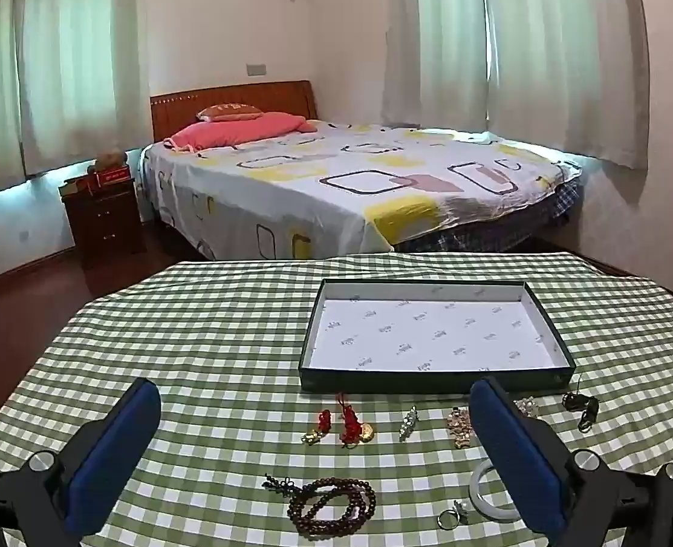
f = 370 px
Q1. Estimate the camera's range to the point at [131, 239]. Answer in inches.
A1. 81 in

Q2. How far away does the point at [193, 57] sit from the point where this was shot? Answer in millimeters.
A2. 2241 mm

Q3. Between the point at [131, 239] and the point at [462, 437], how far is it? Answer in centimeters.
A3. 223 cm

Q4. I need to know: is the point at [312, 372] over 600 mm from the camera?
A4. No

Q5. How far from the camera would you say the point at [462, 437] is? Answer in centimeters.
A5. 34 cm

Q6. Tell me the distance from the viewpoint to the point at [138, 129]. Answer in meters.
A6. 2.06 m

